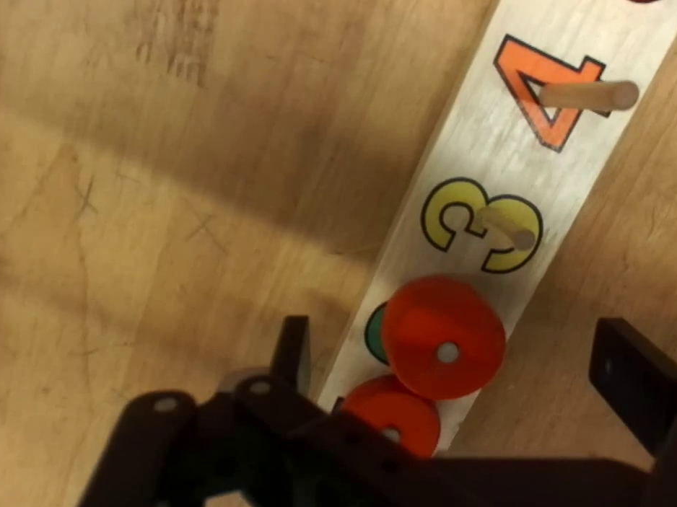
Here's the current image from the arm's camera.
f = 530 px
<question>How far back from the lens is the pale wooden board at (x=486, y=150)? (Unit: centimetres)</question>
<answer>16.7 centimetres.</answer>
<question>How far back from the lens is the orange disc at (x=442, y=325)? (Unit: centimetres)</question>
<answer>16.1 centimetres.</answer>
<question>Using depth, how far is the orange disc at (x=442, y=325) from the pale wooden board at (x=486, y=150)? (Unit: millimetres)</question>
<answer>57 millimetres.</answer>
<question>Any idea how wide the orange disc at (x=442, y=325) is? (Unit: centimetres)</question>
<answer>4.0 centimetres.</answer>
